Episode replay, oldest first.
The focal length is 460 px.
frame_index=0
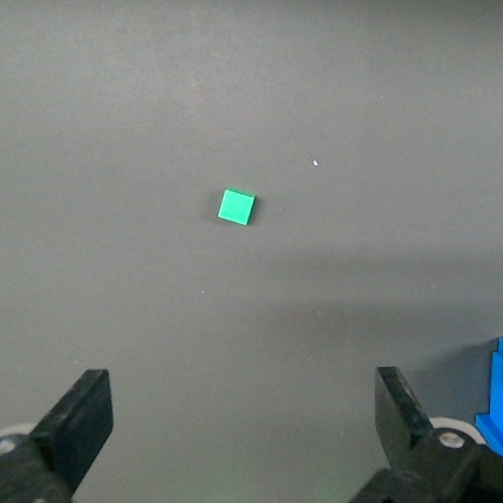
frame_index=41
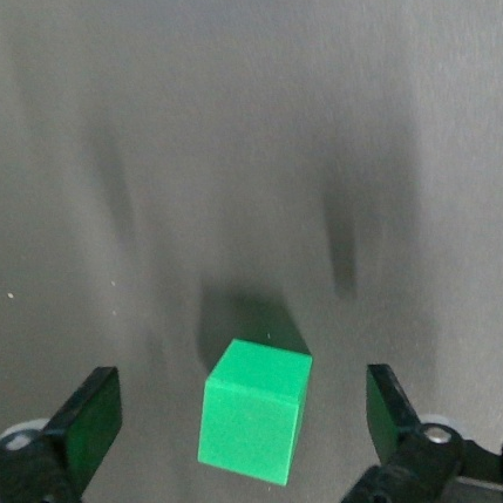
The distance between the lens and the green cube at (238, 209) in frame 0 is 57 cm.
